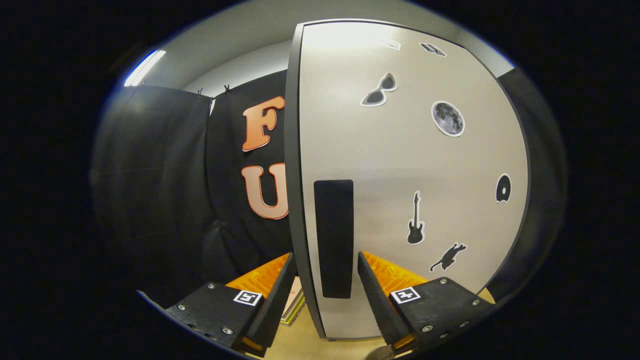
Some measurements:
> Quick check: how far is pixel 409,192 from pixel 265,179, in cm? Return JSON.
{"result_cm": 72.6}
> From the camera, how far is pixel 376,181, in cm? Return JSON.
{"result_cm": 14.0}
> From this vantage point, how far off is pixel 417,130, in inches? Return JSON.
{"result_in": 4.9}
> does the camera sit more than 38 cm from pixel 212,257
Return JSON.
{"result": true}
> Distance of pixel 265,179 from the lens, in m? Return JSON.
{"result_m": 0.760}
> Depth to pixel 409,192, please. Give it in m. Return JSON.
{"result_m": 0.131}
